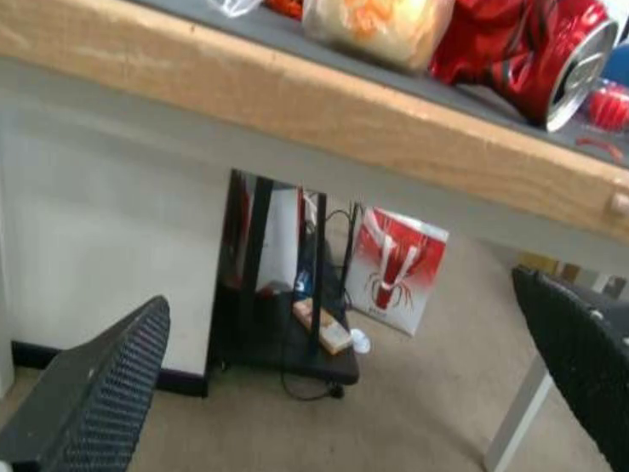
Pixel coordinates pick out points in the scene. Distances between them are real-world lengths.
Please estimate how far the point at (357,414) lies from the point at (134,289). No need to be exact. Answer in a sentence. The actual distance between the point at (357,414) and the point at (134,289) is close to 62cm.
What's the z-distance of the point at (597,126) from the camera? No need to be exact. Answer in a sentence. The camera is separated from the point at (597,126) by 36cm.
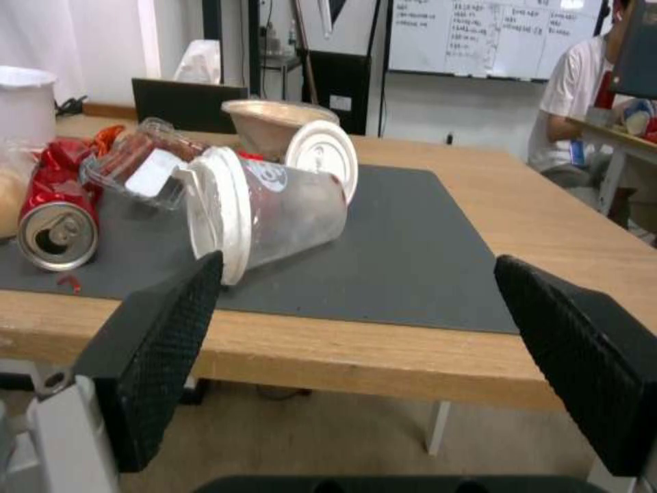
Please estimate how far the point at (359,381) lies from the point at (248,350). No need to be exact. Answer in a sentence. The actual distance between the point at (359,381) and the point at (248,350) is close to 8cm.
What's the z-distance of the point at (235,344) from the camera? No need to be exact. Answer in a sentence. The camera is separated from the point at (235,344) by 23cm.
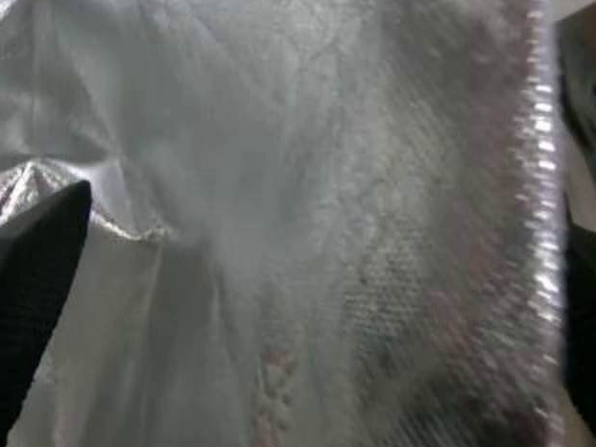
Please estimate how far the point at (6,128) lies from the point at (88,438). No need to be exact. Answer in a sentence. The actual distance between the point at (6,128) and the point at (88,438) is close to 14cm.
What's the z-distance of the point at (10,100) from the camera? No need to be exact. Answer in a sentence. The camera is separated from the point at (10,100) by 25cm.
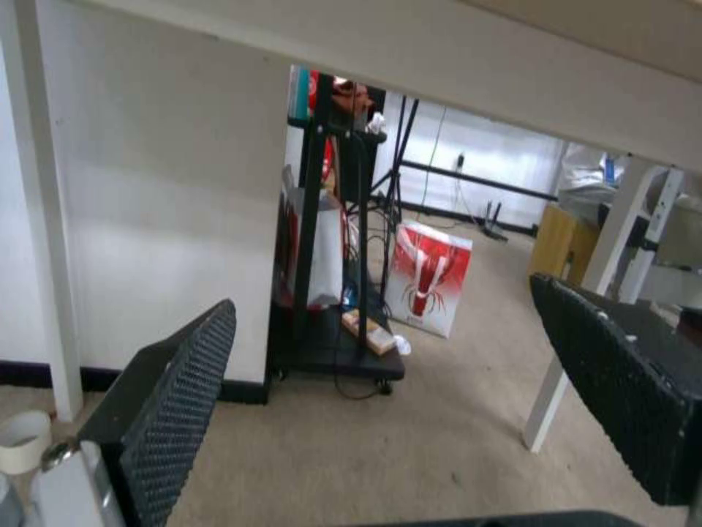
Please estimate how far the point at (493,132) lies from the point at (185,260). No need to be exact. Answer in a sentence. The actual distance between the point at (493,132) and the point at (185,260) is close to 274cm.
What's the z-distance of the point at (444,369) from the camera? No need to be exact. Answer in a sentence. The camera is separated from the point at (444,369) by 126cm.
